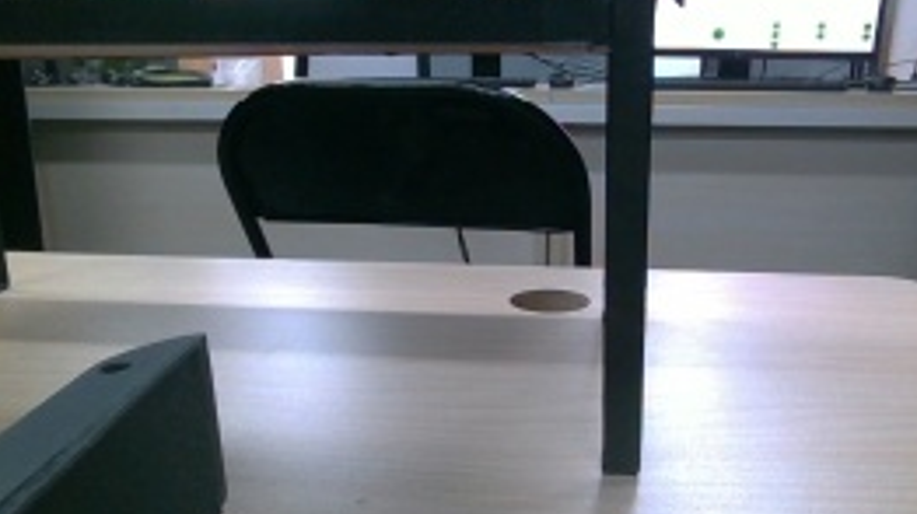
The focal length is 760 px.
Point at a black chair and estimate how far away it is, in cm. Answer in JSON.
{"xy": [404, 169], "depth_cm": 86.4}
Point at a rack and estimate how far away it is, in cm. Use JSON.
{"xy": [628, 243], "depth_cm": 22.1}
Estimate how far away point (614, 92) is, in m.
0.21
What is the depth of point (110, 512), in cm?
7.4
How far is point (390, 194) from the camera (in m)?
0.89
